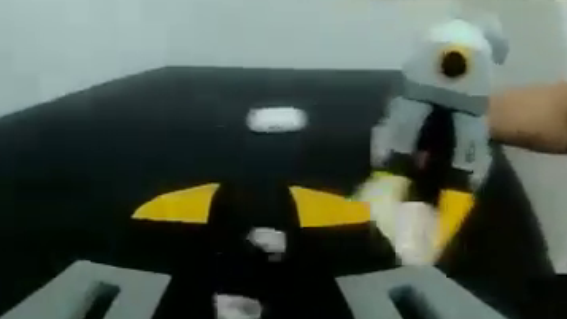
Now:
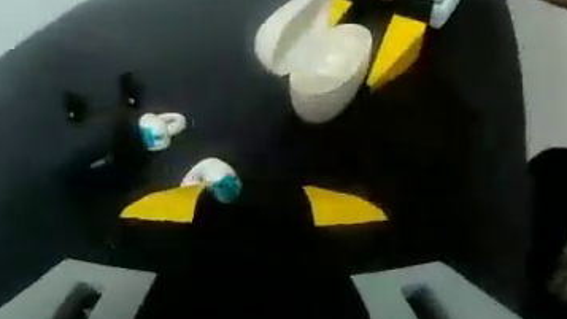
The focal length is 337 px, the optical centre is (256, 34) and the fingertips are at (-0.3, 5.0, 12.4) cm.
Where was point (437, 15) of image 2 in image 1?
[473, 183]
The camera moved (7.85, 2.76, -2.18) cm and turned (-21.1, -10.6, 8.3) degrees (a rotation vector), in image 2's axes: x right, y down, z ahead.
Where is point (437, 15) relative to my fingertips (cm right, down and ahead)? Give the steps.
Match in image 1: (473, 183)
Lens distortion: too large to triangulate
Estimated depth ≈ 18.7 cm
Right of the camera ≈ 11.2 cm
Down from the camera ≈ -1.2 cm
From the fingertips = (right, down, depth) - fingertips = (11.2, -1.2, 18.7) - (-0.3, 5.0, 12.4) = (11.5, -6.2, 6.3) cm
Between the fingers? no
